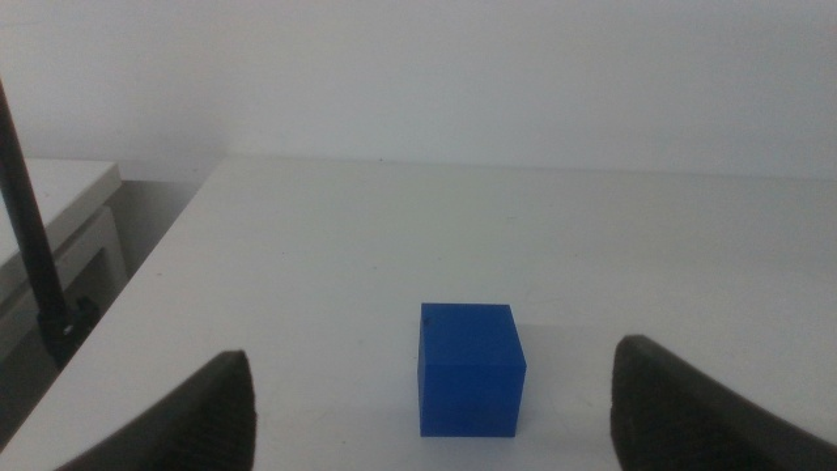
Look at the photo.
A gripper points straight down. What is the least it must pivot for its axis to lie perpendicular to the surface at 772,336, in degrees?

roughly 0 deg

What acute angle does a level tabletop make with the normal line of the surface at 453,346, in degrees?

roughly 89 deg

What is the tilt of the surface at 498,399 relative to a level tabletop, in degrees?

roughly 86 deg

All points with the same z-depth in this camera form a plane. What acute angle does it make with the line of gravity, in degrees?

roughly 29 deg

